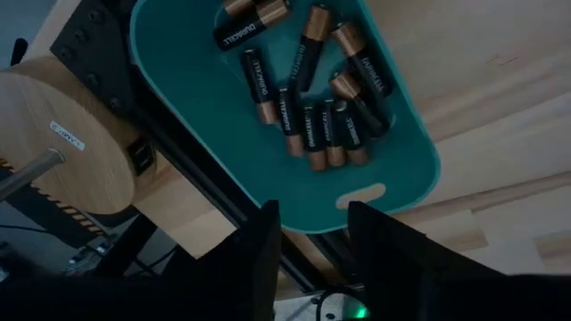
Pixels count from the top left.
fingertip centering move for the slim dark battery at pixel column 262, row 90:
Left 26mm; up 36mm
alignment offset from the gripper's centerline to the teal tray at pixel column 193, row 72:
Left 63mm; up 48mm
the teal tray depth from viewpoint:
161mm
